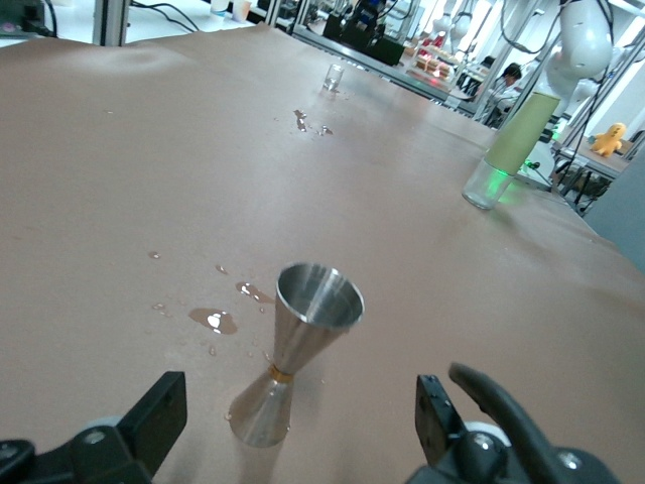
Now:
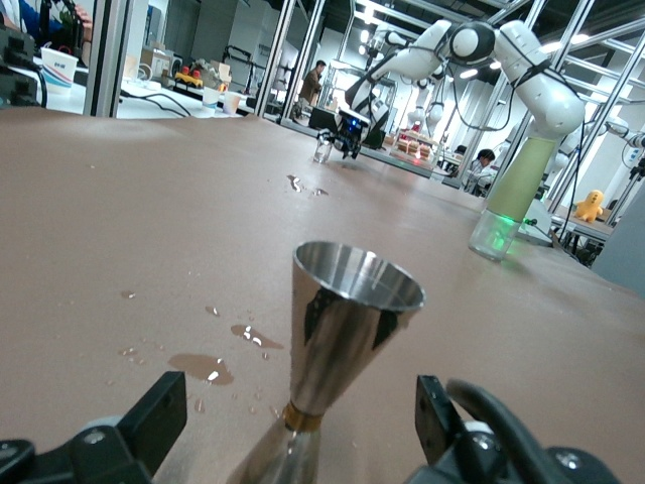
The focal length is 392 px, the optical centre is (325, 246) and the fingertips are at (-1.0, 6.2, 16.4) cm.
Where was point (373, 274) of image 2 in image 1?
[335, 286]
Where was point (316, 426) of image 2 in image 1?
[290, 379]
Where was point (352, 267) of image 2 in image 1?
[320, 279]
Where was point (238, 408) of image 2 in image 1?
[239, 353]
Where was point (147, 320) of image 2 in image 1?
[170, 278]
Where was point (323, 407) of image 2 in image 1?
[295, 370]
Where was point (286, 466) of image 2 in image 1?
[269, 403]
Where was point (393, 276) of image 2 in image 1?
[349, 290]
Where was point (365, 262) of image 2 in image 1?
[330, 277]
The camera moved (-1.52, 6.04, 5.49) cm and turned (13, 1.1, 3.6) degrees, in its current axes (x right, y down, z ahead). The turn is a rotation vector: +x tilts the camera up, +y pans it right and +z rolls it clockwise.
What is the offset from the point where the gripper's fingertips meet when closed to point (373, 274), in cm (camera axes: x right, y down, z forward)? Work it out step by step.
Match in image 1: (335, 286)
Lens distortion: small
Corrected for the turn = (335, 286) rotated by (-13, -1.1, -3.6) degrees = (333, 379)
Shift in y = 379 − 274 = 105 px
Pixels from centre = 379 − 246 = 133 px
Depth = (focal length × move down − pixels from centre × move ahead) ÷ shift = (392 × 6.04 − 133 × 5.49) ÷ 105 = (2367.68 − 730.17) ÷ 105 = 1637.51 ÷ 105 = 15.6 cm
Right of the camera = (x − centre x) × depth ÷ focal length = (373 − 325) × 15.6 ÷ 392 = 1.9 cm
Down from the camera = (y − centre y) × depth ÷ focal length = (274 − 246) × 15.6 ÷ 392 = 1.1 cm
Offset = (right, down, depth) − fingertips = (1.9, 1.1, 15.6) − (-1.0, 6.2, 16.4) = (2.9, -5.1, -0.8) cm
Between the fingers? no
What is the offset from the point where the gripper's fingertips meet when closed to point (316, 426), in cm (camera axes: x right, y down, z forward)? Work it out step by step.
Match in image 1: (290, 379)
Lens distortion: small
Corrected for the turn = (290, 379) rotated by (-13, -1.1, -3.6) degrees = (290, 491)
Shift in y = 491 − 426 = 65 px
Pixels from centre = 491 − 246 = 245 px
Depth = (focal length × move down − pixels from centre × move ahead) ÷ shift = (392 × 6.04 − 245 × 5.49) ÷ 65 = (2367.68 − 1345.05) ÷ 65 = 1022.63 ÷ 65 = 15.7 cm
Right of the camera = (x − centre x) × depth ÷ focal length = (316 − 325) × 15.7 ÷ 392 = -0.4 cm
Down from the camera = (y − centre y) × depth ÷ focal length = (426 − 246) × 15.7 ÷ 392 = 7.2 cm
Offset = (right, down, depth) − fingertips = (-0.4, 7.2, 15.7) − (-1.0, 6.2, 16.4) = (0.6, 1.0, -0.7) cm
Between the fingers? yes
